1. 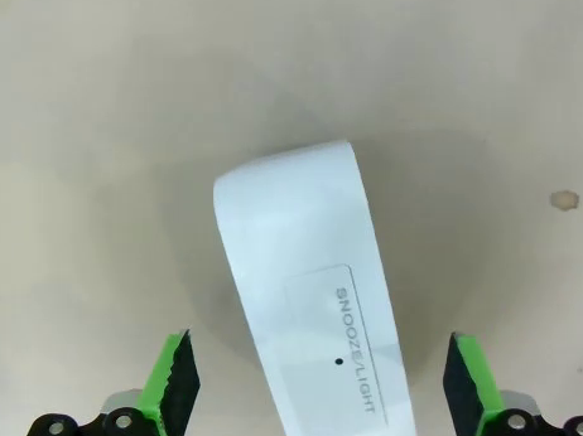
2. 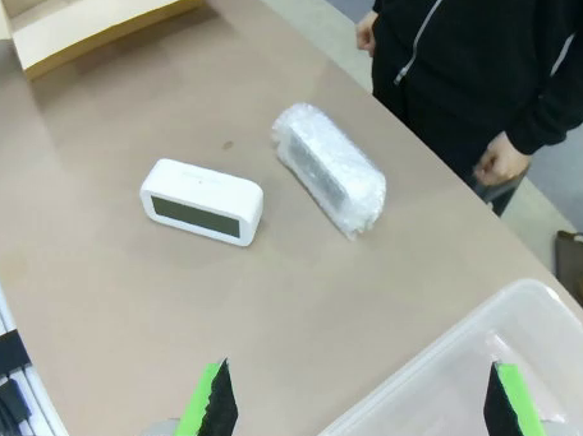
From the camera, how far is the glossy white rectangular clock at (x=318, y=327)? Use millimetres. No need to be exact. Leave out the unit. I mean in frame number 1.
144
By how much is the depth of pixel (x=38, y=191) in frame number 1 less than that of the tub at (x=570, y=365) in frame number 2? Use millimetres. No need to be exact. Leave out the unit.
208
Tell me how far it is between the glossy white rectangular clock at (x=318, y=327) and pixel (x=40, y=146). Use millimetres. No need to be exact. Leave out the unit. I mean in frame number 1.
178
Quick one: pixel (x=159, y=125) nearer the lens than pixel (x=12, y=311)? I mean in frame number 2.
no
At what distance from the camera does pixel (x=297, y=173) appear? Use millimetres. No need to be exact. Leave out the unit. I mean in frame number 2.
601
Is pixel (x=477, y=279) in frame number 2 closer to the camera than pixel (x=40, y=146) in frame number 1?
no
